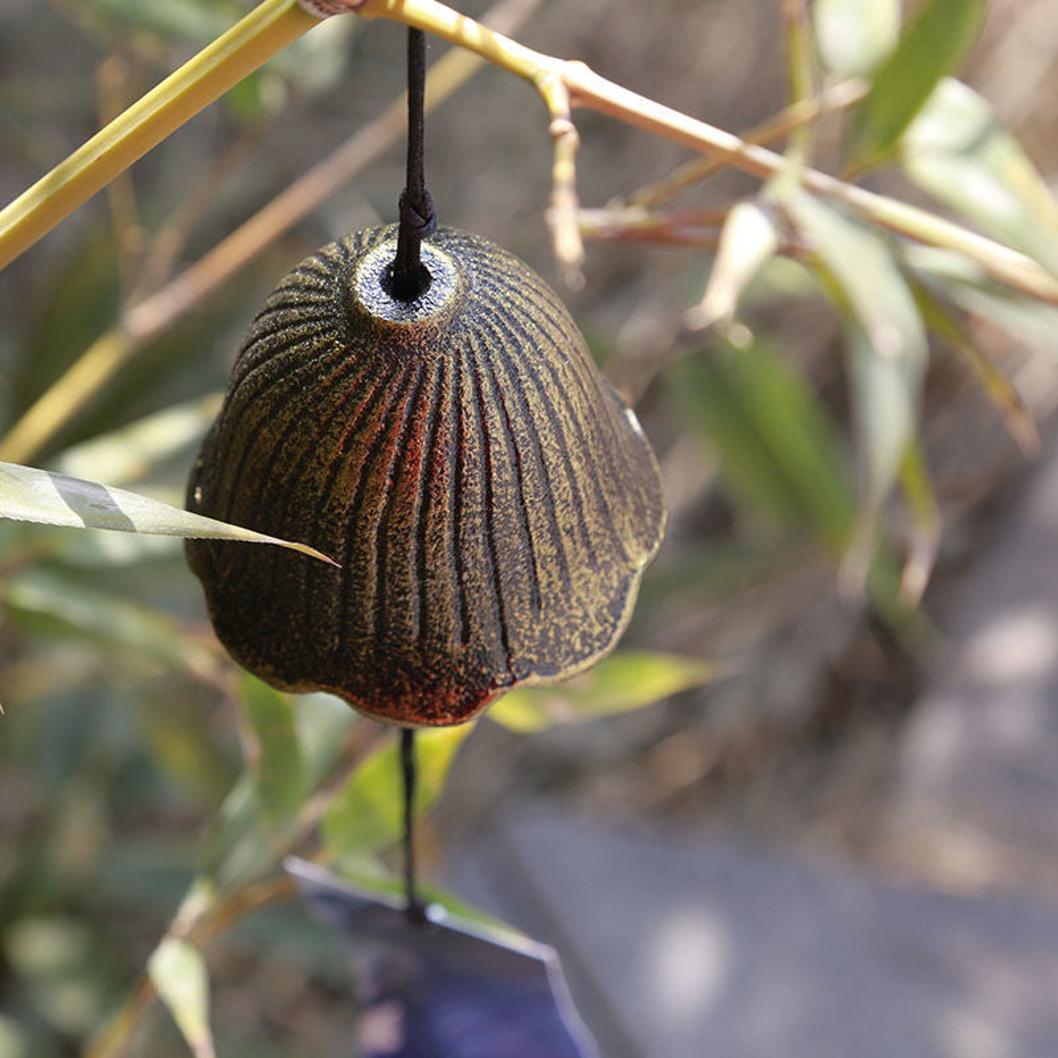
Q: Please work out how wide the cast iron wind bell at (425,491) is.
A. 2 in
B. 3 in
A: A.
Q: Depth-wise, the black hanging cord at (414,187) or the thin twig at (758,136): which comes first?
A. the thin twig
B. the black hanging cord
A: B.
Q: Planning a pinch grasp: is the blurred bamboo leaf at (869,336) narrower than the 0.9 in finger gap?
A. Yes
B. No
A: A.
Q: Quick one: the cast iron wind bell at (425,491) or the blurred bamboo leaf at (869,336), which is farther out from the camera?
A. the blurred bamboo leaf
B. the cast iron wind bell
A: A.
